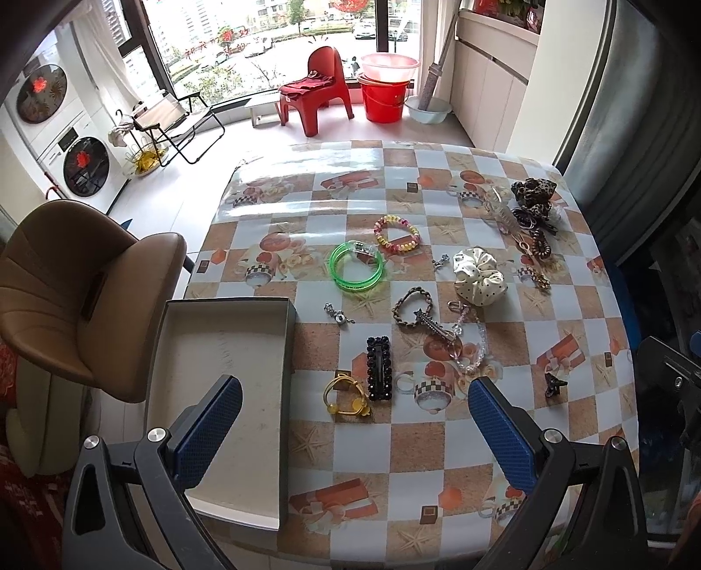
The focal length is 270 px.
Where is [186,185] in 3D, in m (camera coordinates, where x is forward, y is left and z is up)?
(1.417, 1.097, 0.748)

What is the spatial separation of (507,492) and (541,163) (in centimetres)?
69.4

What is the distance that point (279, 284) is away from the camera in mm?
387

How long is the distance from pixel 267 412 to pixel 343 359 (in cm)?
12.0

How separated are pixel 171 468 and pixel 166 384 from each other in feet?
1.13

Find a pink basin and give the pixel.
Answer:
(389, 65)

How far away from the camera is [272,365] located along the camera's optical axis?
331 mm

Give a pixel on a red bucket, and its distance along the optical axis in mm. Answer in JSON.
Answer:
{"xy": [384, 101], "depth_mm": 1353}

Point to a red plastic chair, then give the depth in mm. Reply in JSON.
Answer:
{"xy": [323, 93], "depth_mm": 1291}

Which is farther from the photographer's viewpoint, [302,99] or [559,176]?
[302,99]

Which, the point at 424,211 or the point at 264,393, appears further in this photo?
the point at 424,211

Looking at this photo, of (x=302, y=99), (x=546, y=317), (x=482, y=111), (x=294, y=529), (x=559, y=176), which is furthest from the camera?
(x=302, y=99)

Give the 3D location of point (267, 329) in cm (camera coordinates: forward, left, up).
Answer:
(35.2, 11.6, -4.0)

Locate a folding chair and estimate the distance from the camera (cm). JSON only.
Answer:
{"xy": [175, 120], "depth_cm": 141.0}

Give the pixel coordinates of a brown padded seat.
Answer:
[74, 298]

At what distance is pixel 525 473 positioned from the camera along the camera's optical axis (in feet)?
0.20

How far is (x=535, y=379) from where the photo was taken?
11.80 inches

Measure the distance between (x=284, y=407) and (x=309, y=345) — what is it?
9.0cm

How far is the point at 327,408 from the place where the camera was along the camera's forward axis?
11.77 inches

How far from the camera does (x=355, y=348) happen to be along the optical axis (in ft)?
1.11

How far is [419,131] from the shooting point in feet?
4.81

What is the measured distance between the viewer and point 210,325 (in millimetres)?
357
